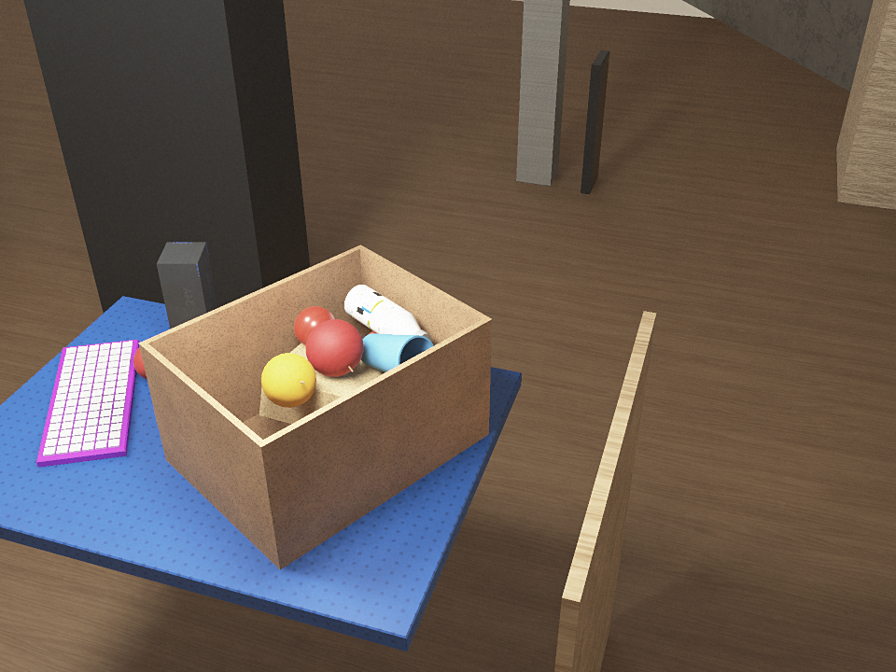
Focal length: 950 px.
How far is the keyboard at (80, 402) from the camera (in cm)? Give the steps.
Physical size ~ 13.7 cm
Endpoints: (51, 399), (132, 408)
Size in the image = sqrt((132 - 51)**2 + (408 - 399)**2) = 81 px
Distance from the camera = focal length * physical size / size in the image = 950 * 13.7 / 81 = 160.7 cm
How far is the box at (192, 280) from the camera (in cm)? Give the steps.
Physical size ~ 8.4 cm
Endpoints: (161, 286), (212, 277)
Size in the image = sqrt((212 - 161)**2 + (286 - 277)**2) = 52 px
Distance from the camera = focal length * physical size / size in the image = 950 * 8.4 / 52 = 153.5 cm
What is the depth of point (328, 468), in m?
1.25
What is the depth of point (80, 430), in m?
1.48
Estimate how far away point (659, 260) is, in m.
3.16
